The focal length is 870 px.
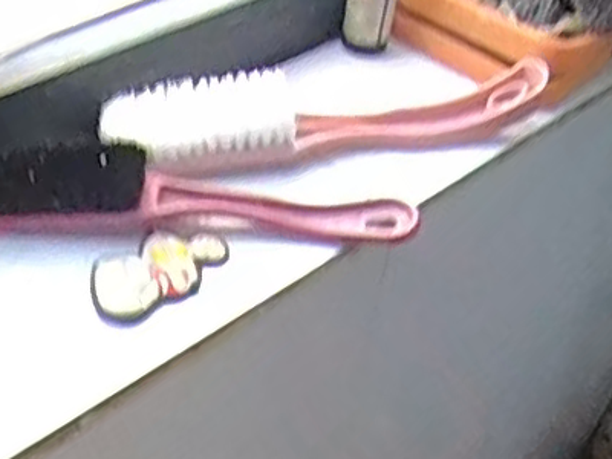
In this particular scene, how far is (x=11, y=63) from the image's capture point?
0.398 metres

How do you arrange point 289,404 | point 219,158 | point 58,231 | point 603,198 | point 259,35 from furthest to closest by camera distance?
point 289,404 → point 603,198 → point 259,35 → point 219,158 → point 58,231

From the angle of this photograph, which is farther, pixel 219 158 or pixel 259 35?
pixel 259 35

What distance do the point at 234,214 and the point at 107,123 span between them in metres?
0.077

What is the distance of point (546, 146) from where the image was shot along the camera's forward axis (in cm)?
115.9

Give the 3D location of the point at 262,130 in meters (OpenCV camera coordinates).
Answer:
(-0.021, -0.048, 0.419)

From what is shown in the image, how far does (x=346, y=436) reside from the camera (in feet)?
4.069

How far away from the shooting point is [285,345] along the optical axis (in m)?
1.266

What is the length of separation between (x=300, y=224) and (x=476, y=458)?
97.1 cm

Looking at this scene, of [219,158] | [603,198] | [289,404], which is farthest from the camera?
[289,404]

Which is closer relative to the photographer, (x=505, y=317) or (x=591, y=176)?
(x=591, y=176)

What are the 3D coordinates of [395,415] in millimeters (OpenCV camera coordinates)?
(129, 268, 1259)

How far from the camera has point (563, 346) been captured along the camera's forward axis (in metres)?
1.263

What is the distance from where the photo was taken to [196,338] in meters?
0.365

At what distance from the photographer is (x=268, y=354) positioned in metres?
1.248

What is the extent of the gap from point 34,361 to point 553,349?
105.0 cm

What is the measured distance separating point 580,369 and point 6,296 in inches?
41.74

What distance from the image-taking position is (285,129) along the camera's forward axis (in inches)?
16.57

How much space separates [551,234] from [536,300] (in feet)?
0.376

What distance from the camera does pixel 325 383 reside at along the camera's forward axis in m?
1.259

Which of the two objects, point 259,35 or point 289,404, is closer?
point 259,35

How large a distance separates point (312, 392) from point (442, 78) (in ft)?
2.676

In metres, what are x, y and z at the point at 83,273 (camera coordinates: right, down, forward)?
(-0.094, 0.018, 0.367)
